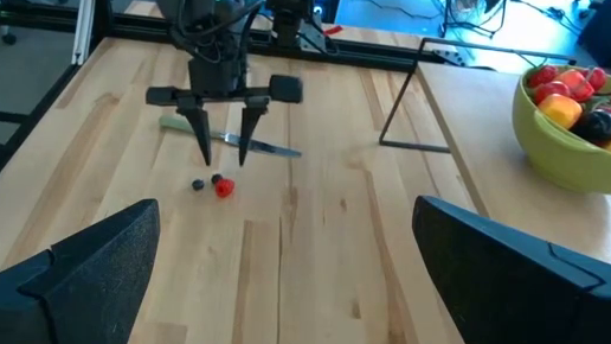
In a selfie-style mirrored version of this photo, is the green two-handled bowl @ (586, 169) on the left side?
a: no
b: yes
b: yes

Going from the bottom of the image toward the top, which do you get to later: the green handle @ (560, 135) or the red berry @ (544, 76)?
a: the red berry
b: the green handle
a: the red berry

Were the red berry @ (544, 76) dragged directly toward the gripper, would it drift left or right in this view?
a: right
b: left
b: left

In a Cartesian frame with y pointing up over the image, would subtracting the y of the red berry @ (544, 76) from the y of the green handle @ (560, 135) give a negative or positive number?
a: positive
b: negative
b: negative

